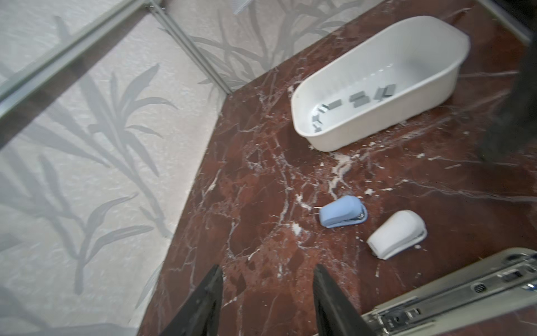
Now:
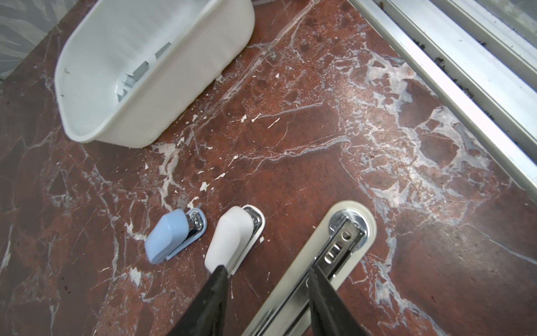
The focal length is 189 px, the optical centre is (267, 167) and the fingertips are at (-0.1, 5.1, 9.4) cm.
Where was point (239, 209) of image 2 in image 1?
[414, 213]
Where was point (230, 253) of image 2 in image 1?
[393, 242]
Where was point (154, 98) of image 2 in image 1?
[359, 123]
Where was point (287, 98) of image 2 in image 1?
[473, 151]
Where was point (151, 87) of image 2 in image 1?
[364, 117]
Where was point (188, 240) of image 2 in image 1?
[348, 222]
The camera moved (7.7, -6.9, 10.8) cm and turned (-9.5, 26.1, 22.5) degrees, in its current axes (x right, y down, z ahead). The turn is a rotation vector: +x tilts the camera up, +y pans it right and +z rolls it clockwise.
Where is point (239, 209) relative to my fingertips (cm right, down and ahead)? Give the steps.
Match in image 1: (414, 213)
Lens distortion: small
Without the rotation = (414, 213) rotated by (9.5, -26.1, -22.5) degrees = (307, 143)
Parallax in x = 307 - 239 = 68 px
Pixels from centre = 307 - 267 = 40 px
Depth = (focal length * move right - pixels from centre * move ahead) / parallax = (189 * 7.7 - 40 * 10.8) / 68 = (1455.3 - 432) / 68 = 1023.3 / 68 = 15.0 cm
Right of the camera: about -2.2 cm
Down from the camera: about 3.2 cm
From the fingertips = (right, down, depth) - fingertips = (-2.2, 3.2, 15.0) - (-0.1, 5.1, 9.4) = (-2.1, -1.9, 5.6) cm
Would closing now pinch that exact spot? no
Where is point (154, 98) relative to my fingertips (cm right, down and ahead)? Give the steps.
Match in image 1: (359, 123)
Lens distortion: small
Without the rotation = (359, 123) rotated by (9.5, -26.1, -22.5) degrees = (242, 79)
Parallax in x = 242 - 154 = 88 px
Pixels from centre = 242 - 267 = -25 px
Depth = (focal length * move right - pixels from centre * move ahead) / parallax = (189 * 7.7 - (-25) * 10.8) / 88 = (1455.3 - (-270)) / 88 = 1725.3 / 88 = 19.6 cm
Right of the camera: about -11.7 cm
Down from the camera: about -6.7 cm
From the fingertips = (right, down, depth) - fingertips = (-11.7, -6.7, 19.6) - (-0.1, 5.1, 9.4) = (-11.6, -11.8, 10.2) cm
Would closing now pinch that exact spot? no
